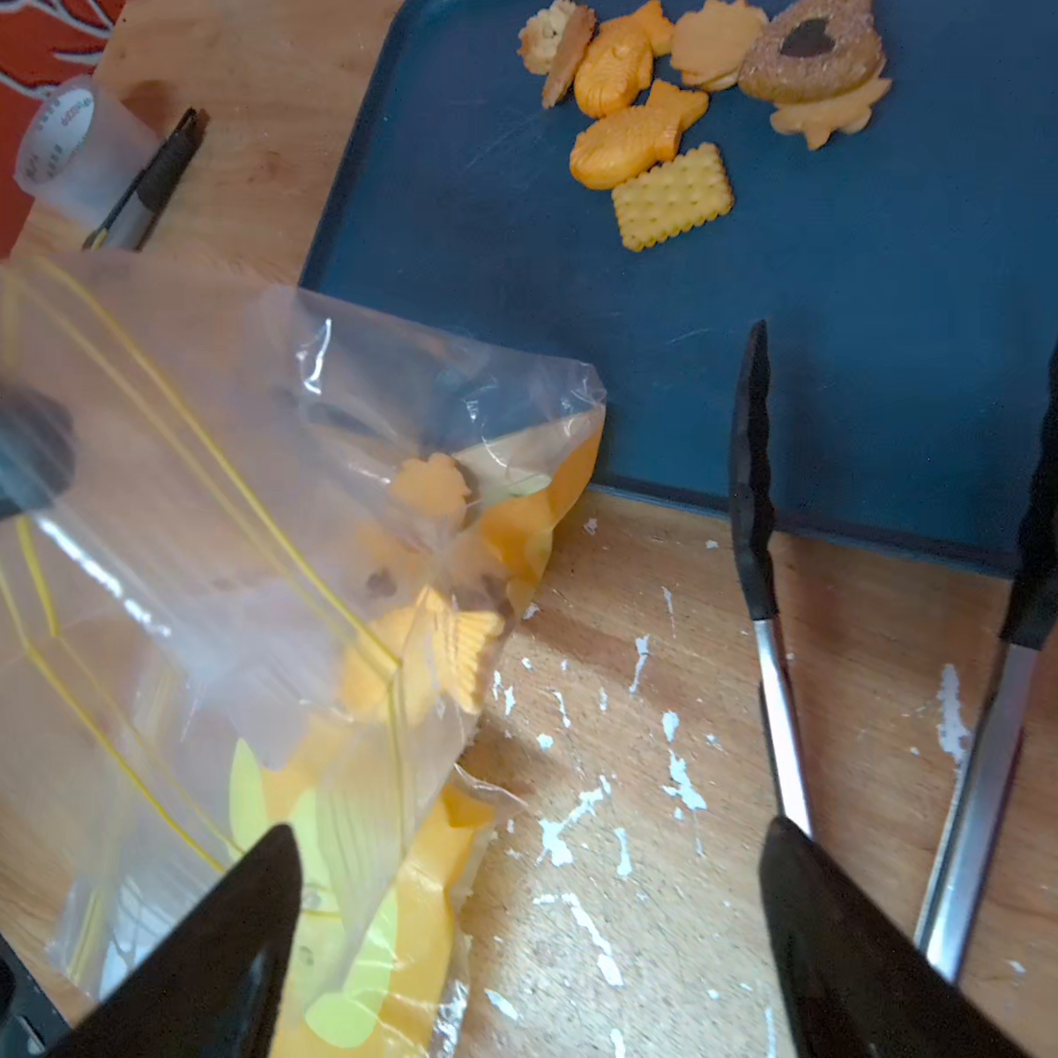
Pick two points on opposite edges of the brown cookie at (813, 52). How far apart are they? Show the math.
Physical span ≈ 5.0 cm
Edge pixels: (748, 52), (882, 52)
Apparent span = 882 − 748 = 134 px
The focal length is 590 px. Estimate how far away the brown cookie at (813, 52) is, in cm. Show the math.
Depth = focal length × physical span / apparent span = 590 × 5.0 / 134 = 22.0 cm
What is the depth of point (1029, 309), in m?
0.208
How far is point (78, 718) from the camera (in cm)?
34.9
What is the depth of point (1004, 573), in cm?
19.1
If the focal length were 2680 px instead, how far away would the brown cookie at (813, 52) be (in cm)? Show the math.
Depth = focal length × physical span / apparent span = 2680 × 5.0 / 134 = 100.0 cm
